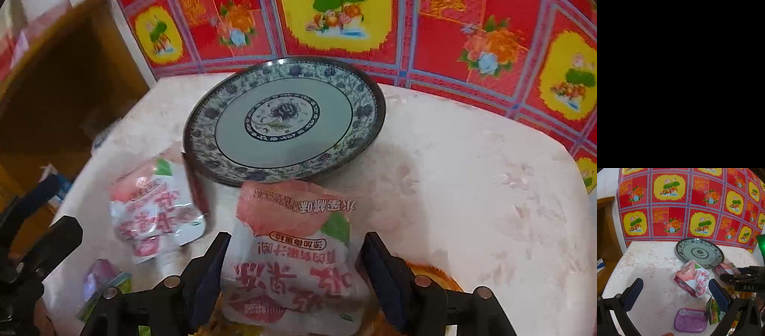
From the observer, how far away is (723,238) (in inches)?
14.11

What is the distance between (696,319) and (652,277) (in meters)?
0.138

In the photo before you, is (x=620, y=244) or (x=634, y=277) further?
(x=620, y=244)

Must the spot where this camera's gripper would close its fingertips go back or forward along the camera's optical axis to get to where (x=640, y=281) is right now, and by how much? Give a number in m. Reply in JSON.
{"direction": "back", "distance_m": 0.035}

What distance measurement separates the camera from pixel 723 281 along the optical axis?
7.34 inches

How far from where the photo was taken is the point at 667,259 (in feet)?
0.782

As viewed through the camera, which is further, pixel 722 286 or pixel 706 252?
pixel 706 252

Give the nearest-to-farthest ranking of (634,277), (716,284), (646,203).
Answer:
(716,284), (634,277), (646,203)

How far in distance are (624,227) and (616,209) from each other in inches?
4.01

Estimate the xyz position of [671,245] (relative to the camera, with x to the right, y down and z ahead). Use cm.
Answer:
(-3.7, -2.3, 30.2)

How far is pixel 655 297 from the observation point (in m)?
0.138

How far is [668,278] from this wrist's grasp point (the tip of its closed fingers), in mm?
63

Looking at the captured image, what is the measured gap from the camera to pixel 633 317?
89mm

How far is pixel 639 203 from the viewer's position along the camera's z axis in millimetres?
234

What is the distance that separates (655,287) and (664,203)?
0.910ft

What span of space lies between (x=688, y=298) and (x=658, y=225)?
282mm

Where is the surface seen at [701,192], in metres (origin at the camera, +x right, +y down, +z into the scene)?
(0.080, -0.228, 0.230)

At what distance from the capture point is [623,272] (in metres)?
0.169

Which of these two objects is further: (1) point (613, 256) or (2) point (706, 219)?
(1) point (613, 256)

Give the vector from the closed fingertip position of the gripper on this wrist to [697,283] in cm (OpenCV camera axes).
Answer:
(4.2, 1.9, 1.6)

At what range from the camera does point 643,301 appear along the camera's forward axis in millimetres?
123

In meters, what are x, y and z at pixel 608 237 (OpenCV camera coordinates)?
(-0.336, -0.076, 0.252)

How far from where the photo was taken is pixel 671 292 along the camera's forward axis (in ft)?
0.504

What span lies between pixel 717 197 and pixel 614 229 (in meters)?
0.481

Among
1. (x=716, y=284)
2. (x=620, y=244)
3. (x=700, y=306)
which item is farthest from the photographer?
(x=620, y=244)

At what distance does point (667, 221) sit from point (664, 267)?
0.610 feet

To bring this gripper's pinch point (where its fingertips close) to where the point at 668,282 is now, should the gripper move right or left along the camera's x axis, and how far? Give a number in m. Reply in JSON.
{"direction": "left", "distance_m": 0.021}
